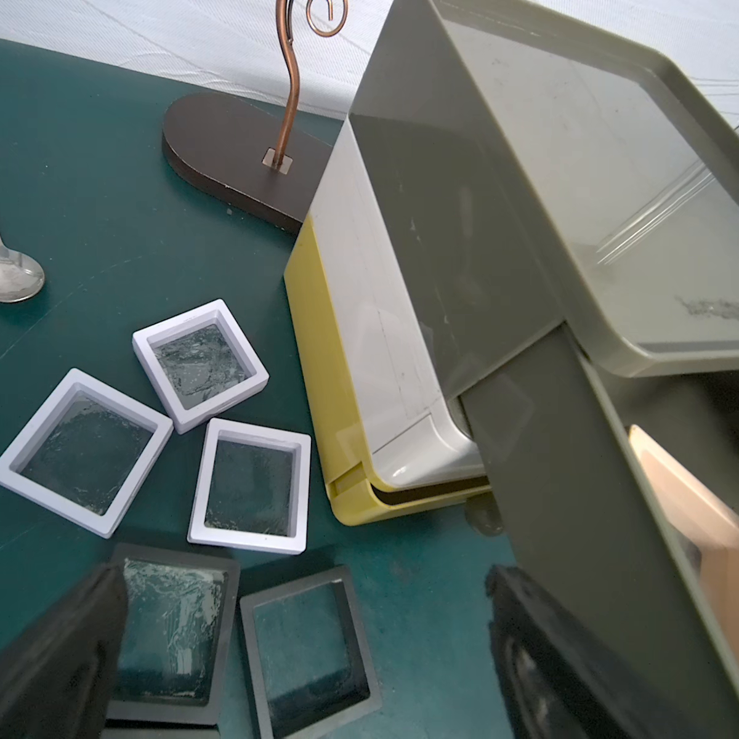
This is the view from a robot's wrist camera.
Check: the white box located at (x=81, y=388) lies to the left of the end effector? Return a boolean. true
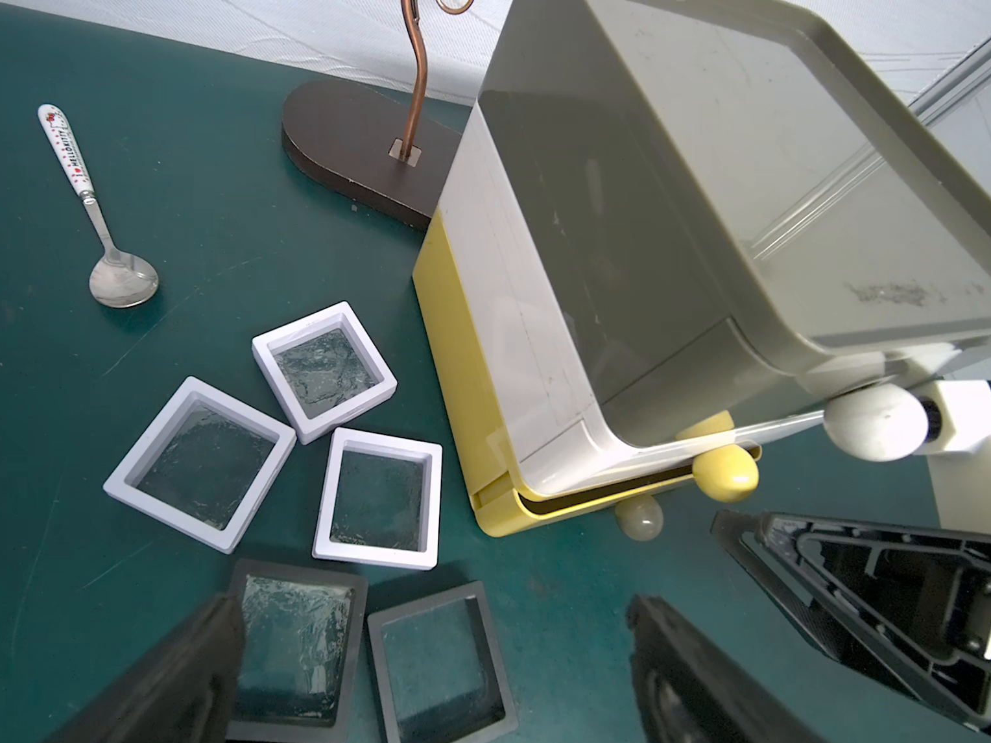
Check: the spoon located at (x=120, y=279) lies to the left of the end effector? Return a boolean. true
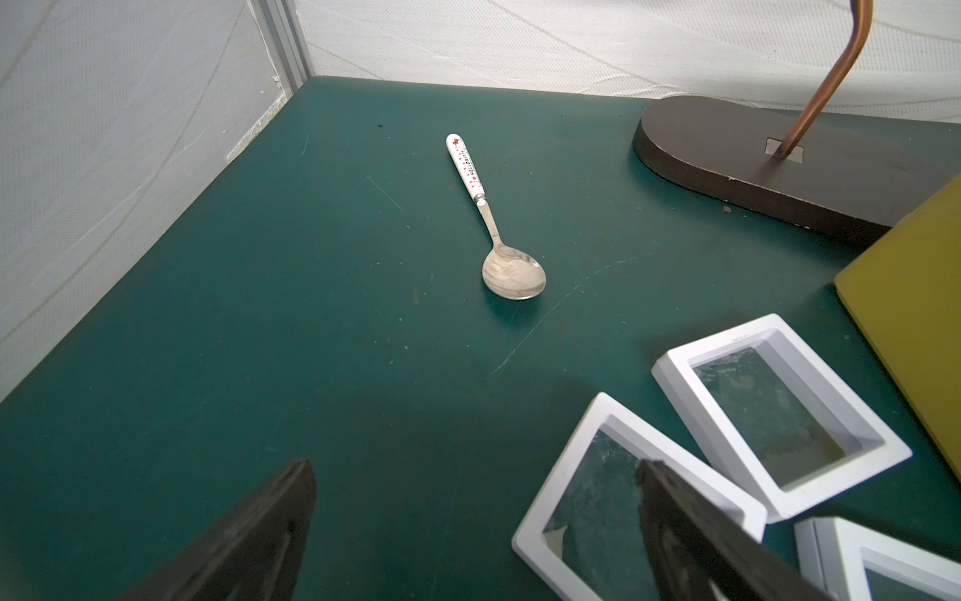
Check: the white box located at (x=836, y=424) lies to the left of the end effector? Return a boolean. false
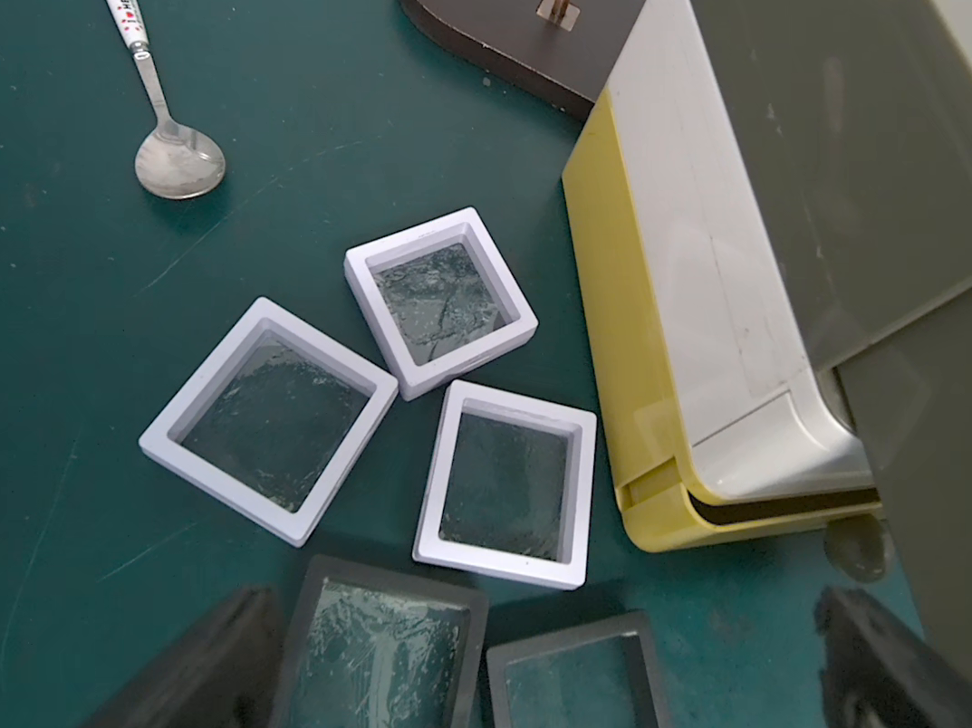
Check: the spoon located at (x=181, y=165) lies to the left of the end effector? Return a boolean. true
